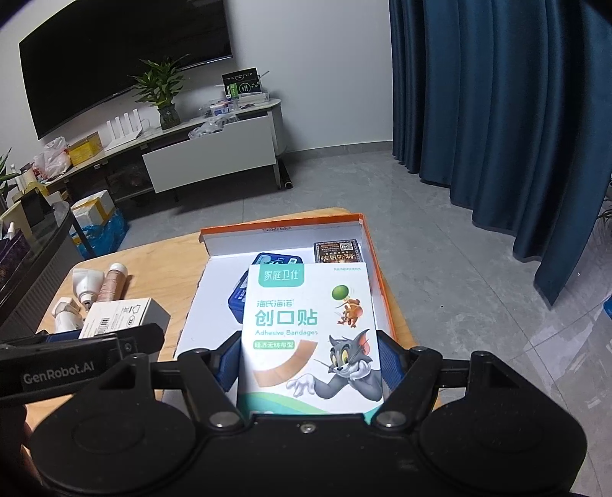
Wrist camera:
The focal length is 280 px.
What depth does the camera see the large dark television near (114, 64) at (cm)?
100.1 centimeters
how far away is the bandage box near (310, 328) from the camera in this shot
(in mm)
132 millimeters
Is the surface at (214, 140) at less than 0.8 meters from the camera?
no
